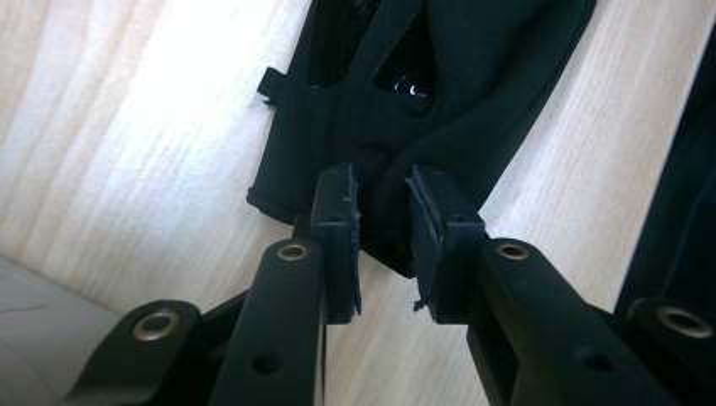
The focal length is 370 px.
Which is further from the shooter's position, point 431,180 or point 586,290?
point 586,290

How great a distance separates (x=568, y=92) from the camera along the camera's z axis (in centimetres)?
15.2

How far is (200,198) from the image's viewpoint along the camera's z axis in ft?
0.447

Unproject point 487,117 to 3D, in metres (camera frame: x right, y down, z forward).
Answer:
(0.043, -0.028, 0.119)

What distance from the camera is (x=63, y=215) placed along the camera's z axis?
0.132m

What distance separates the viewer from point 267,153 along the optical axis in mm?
124

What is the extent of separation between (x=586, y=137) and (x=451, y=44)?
74 millimetres

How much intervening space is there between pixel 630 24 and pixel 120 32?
21.4 centimetres

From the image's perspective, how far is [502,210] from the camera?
143 millimetres

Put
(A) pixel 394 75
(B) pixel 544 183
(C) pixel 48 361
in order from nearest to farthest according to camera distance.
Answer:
(C) pixel 48 361 < (A) pixel 394 75 < (B) pixel 544 183

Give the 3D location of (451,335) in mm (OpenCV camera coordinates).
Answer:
(35, 49, 135)

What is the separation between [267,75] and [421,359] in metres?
0.122

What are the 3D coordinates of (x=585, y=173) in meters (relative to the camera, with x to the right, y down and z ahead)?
(0.093, -0.012, 0.147)

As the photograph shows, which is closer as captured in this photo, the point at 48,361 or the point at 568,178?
the point at 48,361

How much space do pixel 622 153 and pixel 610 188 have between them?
16mm

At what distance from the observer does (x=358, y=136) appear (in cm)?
11.8

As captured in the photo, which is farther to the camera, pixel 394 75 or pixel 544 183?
pixel 544 183

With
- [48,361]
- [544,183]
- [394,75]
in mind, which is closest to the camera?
[48,361]

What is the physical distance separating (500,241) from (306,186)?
0.214 feet

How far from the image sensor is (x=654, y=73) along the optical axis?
0.512 ft

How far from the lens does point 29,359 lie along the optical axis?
7.8cm

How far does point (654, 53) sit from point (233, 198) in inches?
7.39

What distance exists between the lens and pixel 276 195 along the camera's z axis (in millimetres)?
122
